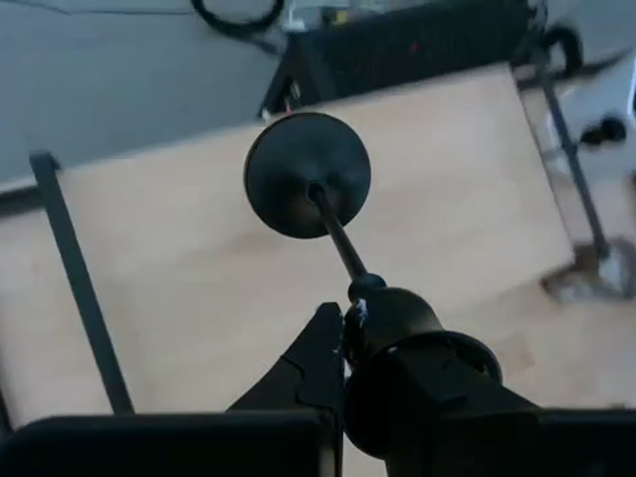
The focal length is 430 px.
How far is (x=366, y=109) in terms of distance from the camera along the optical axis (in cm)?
35.3

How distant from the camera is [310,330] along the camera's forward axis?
0.287ft

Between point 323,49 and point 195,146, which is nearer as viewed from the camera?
point 195,146

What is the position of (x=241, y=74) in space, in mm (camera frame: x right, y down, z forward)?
(-232, -498, 1303)

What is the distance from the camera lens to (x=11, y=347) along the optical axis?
379 millimetres

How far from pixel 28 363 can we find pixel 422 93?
0.43 m

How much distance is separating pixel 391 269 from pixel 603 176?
1.318 feet

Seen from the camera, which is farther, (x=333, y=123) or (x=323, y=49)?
(x=323, y=49)

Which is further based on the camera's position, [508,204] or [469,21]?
[469,21]

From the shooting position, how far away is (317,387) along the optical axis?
0.06 metres

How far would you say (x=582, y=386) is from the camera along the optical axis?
576 mm

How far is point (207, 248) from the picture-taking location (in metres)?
0.30

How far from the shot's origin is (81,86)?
1147mm

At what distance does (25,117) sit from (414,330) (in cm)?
131.9

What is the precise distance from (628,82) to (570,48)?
131 millimetres

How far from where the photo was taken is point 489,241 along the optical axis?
377 millimetres

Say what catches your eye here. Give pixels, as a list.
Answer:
- stem (337, 237)

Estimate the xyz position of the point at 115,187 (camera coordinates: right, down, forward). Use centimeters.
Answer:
(-13.7, -3.4, 28.7)
